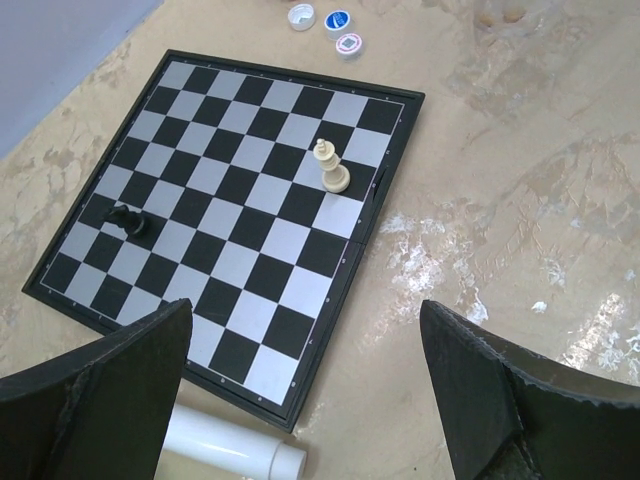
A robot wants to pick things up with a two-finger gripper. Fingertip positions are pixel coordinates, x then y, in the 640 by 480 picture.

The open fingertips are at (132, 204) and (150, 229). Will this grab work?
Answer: Yes

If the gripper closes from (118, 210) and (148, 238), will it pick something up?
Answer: Yes

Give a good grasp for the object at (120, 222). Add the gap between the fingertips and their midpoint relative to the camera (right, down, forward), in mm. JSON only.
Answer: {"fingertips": [[132, 252], [136, 195]], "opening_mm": 61, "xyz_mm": [-185, -19, 375]}

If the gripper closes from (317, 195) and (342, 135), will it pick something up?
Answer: Yes

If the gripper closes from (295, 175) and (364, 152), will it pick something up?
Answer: Yes

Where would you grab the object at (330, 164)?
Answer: [[315, 194], [345, 135]]

